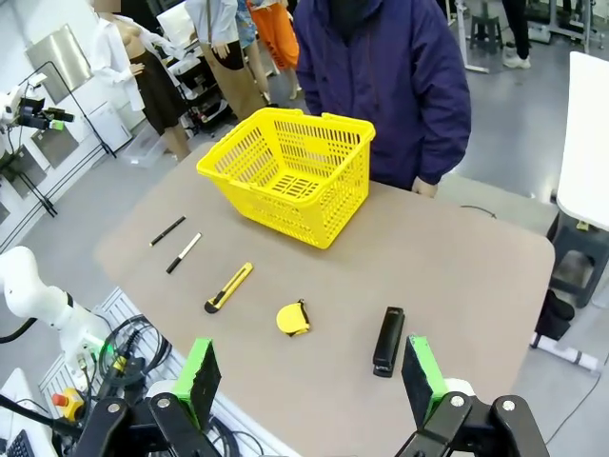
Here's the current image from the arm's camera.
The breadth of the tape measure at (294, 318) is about 58 mm.
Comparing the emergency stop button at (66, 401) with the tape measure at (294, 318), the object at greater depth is the emergency stop button.
